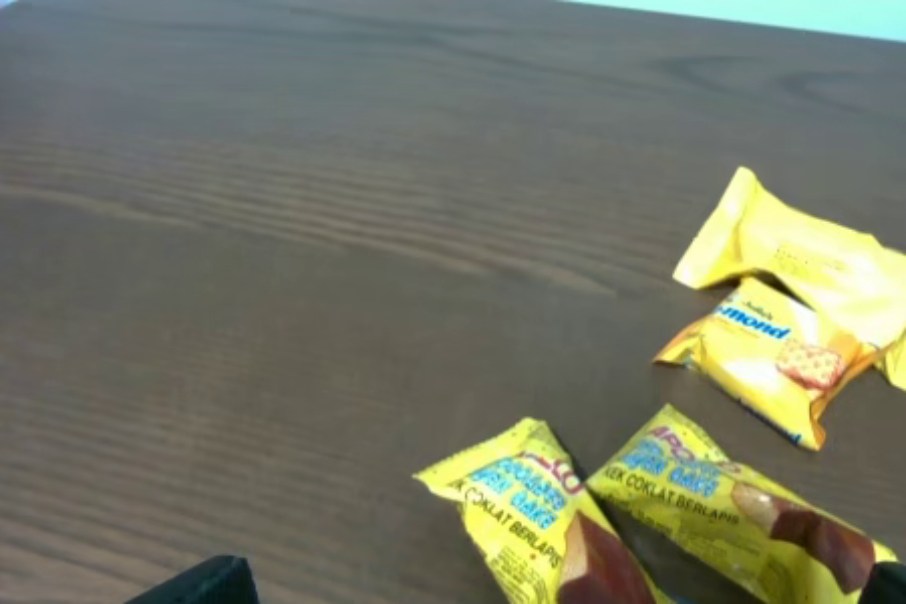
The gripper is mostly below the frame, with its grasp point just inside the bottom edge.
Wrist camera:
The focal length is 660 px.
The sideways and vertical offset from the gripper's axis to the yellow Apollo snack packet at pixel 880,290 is 141 millimetres right and 23 millimetres down.
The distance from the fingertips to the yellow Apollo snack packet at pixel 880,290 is 241 millimetres.
